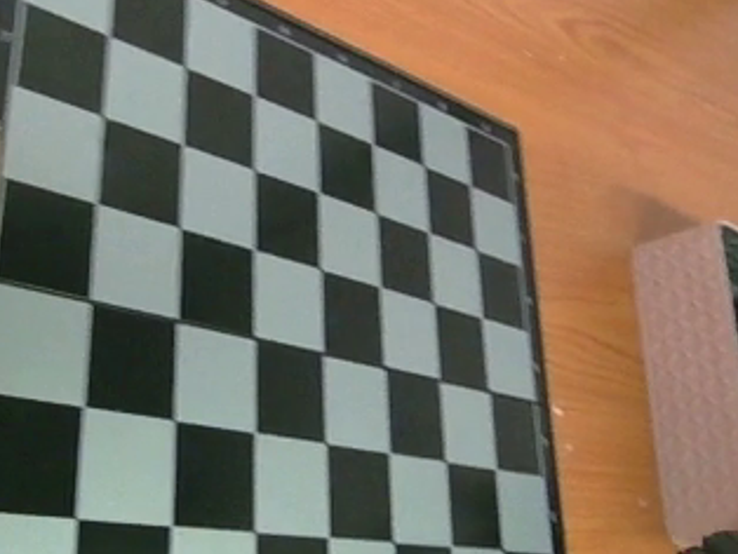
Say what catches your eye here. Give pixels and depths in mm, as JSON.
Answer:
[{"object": "board", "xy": [240, 325], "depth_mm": 310}]

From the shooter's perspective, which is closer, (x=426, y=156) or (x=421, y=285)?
(x=421, y=285)

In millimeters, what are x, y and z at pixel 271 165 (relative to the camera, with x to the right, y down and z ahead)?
(-37, -42, 342)

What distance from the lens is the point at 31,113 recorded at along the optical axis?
272 mm

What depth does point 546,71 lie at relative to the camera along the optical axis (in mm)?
548

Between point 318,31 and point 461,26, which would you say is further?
point 461,26

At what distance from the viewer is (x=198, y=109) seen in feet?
1.06

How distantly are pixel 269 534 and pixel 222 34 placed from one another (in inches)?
7.18

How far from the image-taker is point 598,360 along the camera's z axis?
49.9 centimetres

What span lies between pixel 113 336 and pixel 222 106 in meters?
0.10

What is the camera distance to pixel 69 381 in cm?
25.7

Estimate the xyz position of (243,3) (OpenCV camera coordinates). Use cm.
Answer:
(-5.0, -10.8, 35.6)

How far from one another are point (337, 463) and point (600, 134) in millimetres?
327

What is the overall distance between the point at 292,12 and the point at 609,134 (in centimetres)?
25.7

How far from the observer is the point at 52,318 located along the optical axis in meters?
0.26

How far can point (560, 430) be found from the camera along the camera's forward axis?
45.8cm

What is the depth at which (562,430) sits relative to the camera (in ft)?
1.50

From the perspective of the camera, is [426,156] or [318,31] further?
[426,156]
